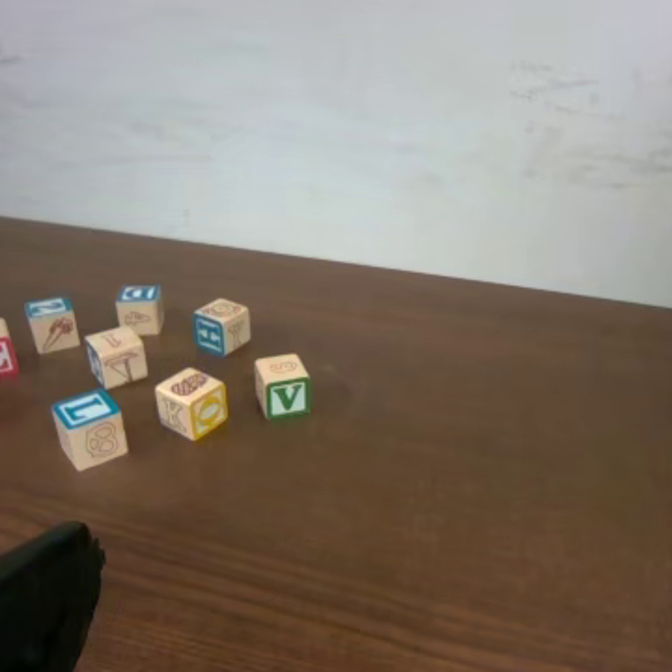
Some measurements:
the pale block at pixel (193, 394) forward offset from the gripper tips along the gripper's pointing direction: 249 mm.
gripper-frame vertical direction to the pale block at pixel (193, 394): Down.
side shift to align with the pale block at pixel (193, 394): 119 mm left.
